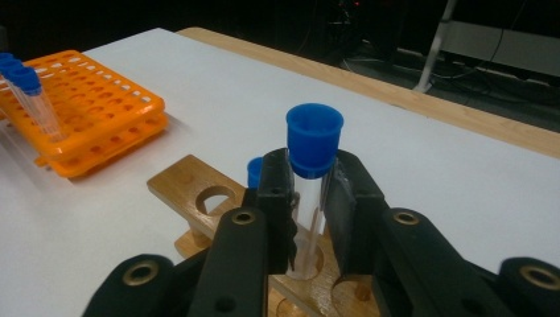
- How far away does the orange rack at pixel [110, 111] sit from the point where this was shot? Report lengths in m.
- The distance from the camera to the orange rack at pixel [110, 111] is 0.308 m.
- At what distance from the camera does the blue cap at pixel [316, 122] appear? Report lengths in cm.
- Measured from the camera, the blue cap at pixel [316, 122] is 7.2 cm away.
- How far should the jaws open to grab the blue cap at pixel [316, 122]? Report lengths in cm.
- The estimated width of the blue cap at pixel [316, 122] is 1.3 cm.
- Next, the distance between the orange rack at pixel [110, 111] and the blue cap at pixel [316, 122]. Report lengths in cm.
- The vector from the orange rack at pixel [110, 111] to the blue cap at pixel [316, 122] has a length of 30.7 cm.
